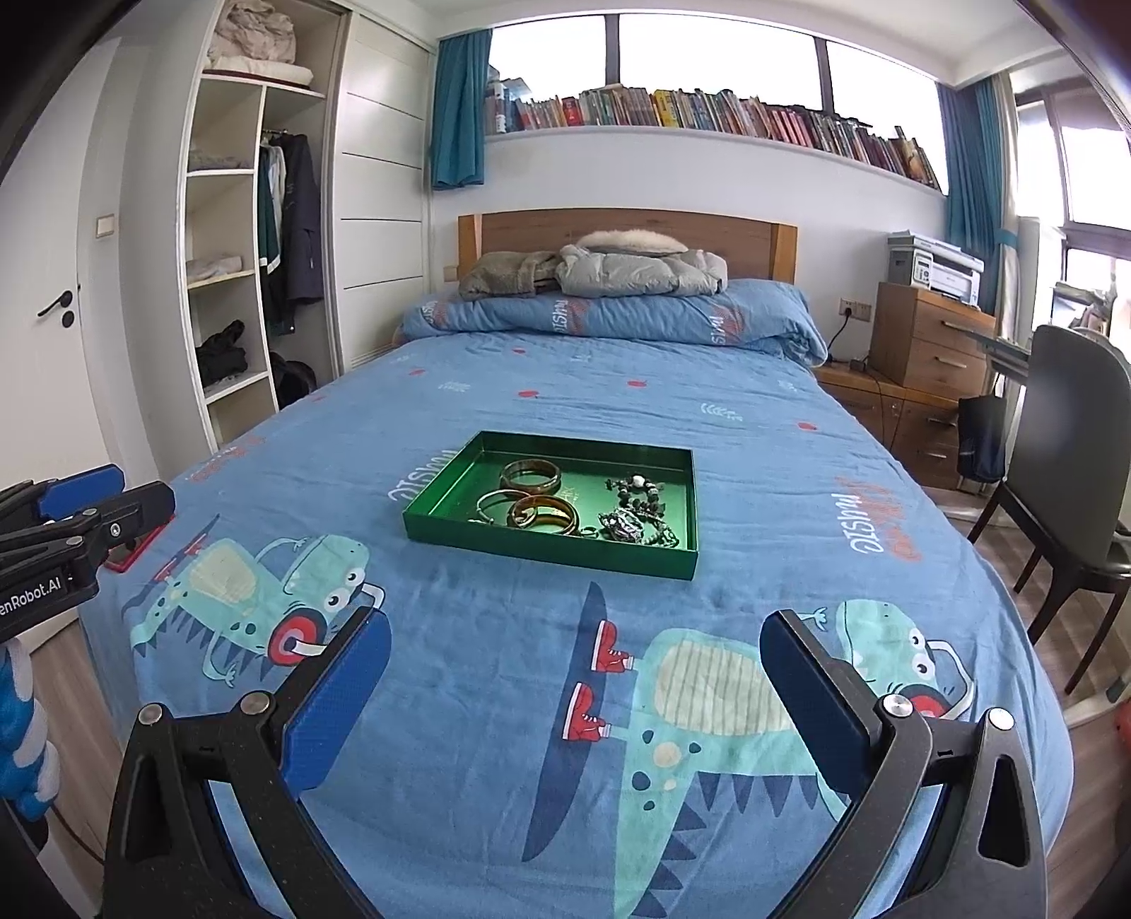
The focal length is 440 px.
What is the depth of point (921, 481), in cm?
152.0
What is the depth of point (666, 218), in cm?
162.2
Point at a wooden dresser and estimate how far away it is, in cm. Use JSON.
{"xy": [917, 425], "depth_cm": 142.2}
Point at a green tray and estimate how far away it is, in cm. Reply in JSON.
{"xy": [425, 524], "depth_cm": 43.2}
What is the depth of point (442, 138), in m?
1.559
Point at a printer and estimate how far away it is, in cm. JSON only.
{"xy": [917, 253], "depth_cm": 120.1}
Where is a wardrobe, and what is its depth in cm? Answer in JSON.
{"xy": [374, 212], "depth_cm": 148.7}
